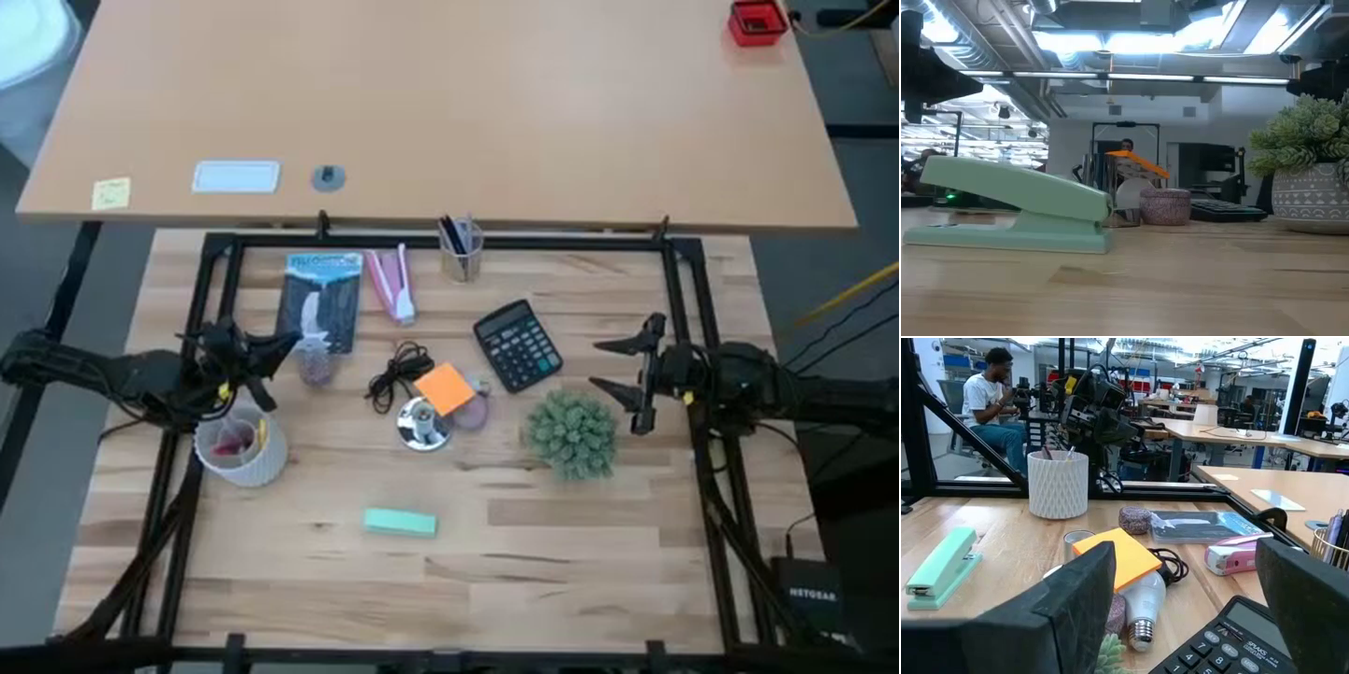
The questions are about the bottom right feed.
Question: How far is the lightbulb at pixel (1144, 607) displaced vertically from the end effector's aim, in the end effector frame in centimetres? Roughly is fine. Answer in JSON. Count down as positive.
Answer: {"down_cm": 16}

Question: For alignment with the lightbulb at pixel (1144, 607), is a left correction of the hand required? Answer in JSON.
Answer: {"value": true}

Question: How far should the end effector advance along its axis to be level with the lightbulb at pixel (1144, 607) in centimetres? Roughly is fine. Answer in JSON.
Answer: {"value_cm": 16}

